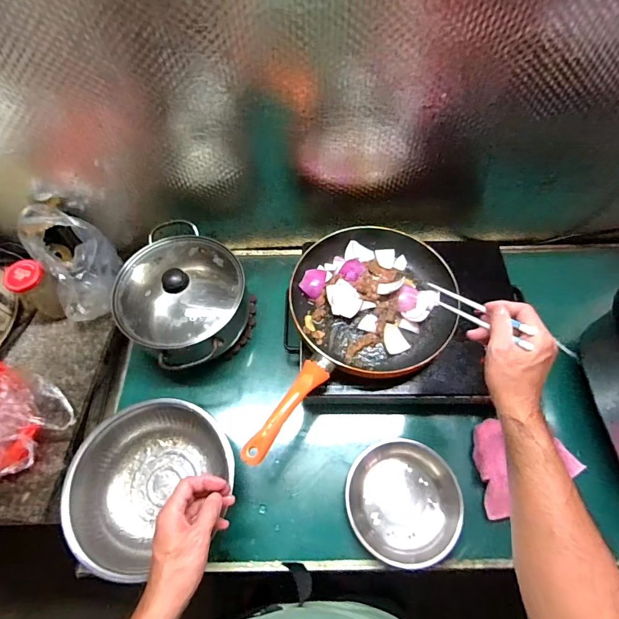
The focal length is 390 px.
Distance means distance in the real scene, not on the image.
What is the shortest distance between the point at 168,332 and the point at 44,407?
9.76 inches

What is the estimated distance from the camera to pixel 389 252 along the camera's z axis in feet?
2.439

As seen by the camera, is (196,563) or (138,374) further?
(138,374)

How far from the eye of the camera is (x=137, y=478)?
0.631 m

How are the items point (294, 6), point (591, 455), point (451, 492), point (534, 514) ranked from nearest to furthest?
1. point (534, 514)
2. point (451, 492)
3. point (591, 455)
4. point (294, 6)

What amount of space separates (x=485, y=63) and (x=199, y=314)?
2.023ft

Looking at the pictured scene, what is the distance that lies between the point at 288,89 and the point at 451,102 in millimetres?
504

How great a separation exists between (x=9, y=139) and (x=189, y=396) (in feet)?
1.673

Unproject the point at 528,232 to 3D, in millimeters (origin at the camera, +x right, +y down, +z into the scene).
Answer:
(485, -170, 855)

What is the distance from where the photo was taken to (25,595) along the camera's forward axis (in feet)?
4.909

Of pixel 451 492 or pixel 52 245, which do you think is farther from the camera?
pixel 52 245

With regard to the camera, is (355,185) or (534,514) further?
(355,185)

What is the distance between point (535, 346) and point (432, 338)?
9.86 inches

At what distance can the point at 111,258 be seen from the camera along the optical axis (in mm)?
778

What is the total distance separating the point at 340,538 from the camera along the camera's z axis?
586mm

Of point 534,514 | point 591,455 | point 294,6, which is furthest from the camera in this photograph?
point 294,6

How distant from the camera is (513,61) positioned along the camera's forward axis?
518 millimetres

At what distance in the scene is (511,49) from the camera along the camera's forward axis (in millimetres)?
505

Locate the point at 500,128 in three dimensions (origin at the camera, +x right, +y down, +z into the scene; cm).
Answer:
(30.6, -29.0, 61.9)

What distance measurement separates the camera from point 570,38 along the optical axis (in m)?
0.496

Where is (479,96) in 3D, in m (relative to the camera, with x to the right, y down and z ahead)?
(0.247, -0.310, 0.563)

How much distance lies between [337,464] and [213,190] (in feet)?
1.913

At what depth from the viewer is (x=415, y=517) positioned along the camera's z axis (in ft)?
1.973
